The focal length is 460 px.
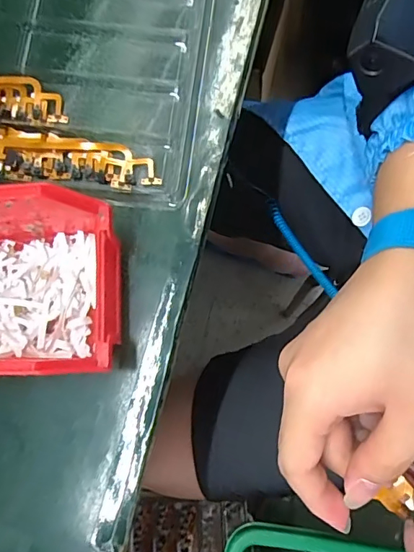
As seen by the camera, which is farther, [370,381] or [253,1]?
[253,1]

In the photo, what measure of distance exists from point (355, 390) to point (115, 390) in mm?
186

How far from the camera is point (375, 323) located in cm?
18.0

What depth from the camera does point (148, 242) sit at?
0.335 m

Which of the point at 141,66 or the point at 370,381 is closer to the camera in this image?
the point at 370,381

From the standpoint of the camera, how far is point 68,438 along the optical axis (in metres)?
0.315

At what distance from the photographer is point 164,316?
12.65 inches

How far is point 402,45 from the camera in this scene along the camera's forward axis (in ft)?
0.641

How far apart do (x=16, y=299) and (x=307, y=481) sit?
223 mm

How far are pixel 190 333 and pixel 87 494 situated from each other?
73.6 centimetres

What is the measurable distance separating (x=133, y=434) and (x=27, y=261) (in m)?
0.138

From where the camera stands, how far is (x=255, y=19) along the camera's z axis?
1.200 feet

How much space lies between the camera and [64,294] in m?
0.324

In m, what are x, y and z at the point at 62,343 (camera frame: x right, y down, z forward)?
(-0.092, 0.046, 0.320)

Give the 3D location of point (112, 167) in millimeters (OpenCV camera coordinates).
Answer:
(-63, -76, 345)

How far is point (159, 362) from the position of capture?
31.5 centimetres

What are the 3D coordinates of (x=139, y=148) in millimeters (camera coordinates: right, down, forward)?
(-44, -90, 346)

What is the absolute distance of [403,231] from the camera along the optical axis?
197mm

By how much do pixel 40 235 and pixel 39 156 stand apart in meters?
0.060

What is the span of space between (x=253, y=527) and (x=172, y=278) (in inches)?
10.22
